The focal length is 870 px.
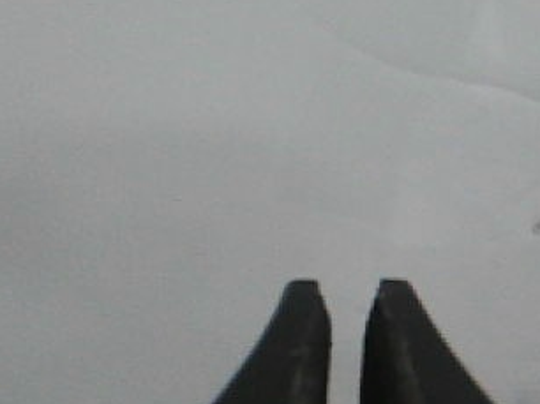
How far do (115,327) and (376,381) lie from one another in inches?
5.21

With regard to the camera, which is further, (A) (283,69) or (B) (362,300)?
(B) (362,300)

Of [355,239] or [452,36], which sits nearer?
[452,36]

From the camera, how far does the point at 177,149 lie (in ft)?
0.673

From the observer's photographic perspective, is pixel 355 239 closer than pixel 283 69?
No

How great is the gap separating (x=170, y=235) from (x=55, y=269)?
0.032m

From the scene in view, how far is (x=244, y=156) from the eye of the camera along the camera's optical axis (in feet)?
0.668

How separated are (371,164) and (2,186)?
8.9cm

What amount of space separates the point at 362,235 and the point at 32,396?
0.349 ft

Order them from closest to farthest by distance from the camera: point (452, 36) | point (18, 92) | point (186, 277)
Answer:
1. point (452, 36)
2. point (18, 92)
3. point (186, 277)

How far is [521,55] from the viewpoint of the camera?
180 millimetres

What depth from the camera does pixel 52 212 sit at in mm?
220

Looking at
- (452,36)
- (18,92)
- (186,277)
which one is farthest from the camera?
(186,277)

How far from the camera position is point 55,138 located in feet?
0.685

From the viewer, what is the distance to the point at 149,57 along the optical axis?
19.4 centimetres

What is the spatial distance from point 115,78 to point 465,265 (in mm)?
93

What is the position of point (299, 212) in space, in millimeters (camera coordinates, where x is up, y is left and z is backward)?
(-3, -7, -209)

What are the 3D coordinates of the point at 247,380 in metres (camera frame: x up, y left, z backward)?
(-0.018, 0.002, -0.094)

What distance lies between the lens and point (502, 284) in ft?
0.694

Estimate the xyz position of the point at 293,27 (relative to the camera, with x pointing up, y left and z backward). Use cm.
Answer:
(3.7, -0.5, -18.5)

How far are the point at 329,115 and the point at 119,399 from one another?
10.6 cm

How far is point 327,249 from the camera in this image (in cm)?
21.4

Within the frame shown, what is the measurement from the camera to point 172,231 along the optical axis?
0.716ft
